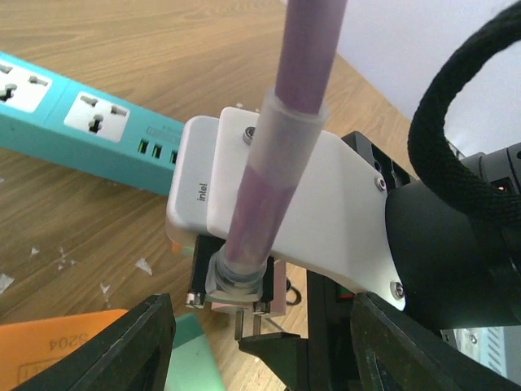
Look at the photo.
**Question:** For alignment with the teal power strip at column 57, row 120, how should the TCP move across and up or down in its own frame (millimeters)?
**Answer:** 124 mm left, 32 mm up

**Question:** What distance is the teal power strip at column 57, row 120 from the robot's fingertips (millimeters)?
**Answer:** about 178 mm

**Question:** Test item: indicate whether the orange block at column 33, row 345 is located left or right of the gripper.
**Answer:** left

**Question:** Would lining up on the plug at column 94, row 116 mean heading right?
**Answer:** no

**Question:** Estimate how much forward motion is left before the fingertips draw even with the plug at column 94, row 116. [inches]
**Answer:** about 5.5 in

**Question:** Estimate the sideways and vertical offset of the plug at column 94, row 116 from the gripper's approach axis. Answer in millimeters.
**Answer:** 109 mm left, 31 mm up

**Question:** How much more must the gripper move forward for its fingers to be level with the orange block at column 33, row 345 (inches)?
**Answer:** about 0.8 in

